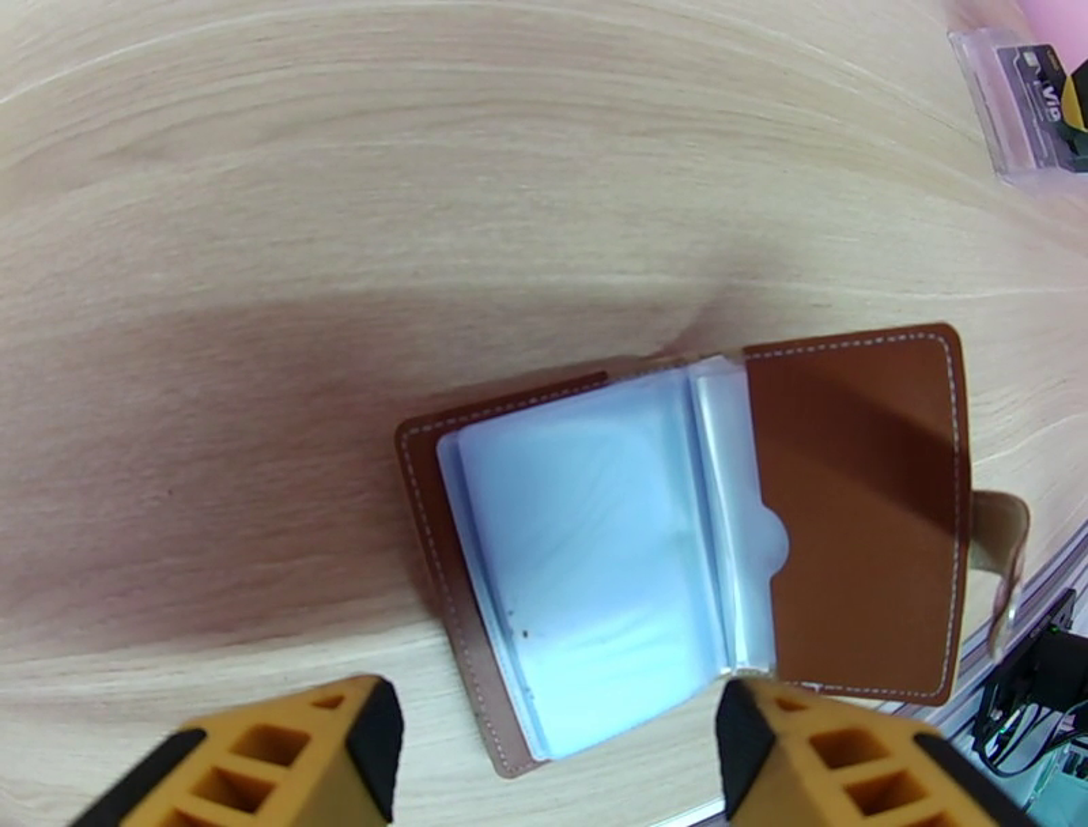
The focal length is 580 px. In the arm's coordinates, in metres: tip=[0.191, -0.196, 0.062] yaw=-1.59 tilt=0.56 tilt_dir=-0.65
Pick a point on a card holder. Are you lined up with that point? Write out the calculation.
Card holder: at (858, 460)
Going straight down, the gripper lands at: (494, 617)
Gap right in the picture ≈ 0.076 m
Gap up in the picture ≈ 0.039 m
Picture right, in the arm's axes = (cos(yaw), sin(yaw)) = (cos(-1.59), sin(-1.59)) = (-0.019, -1.000)
Picture up, in the arm's axes = (-sin(yaw), cos(yaw)) = (1.000, -0.019)
Move = gap right × picture right + gap up × picture up = 0.076 × (-0.019, -1.000) + 0.039 × (1.000, -0.019) = (0.038, -0.077) m
Goal = tip + move = (0.191, -0.196) + (0.038, -0.077) = (0.229, -0.273) m
Length of the move = √(0.038² + (-0.077)²) = 0.086 m
Lined up (within 0.02 m)? 0.086 ≥ 0.02, so no
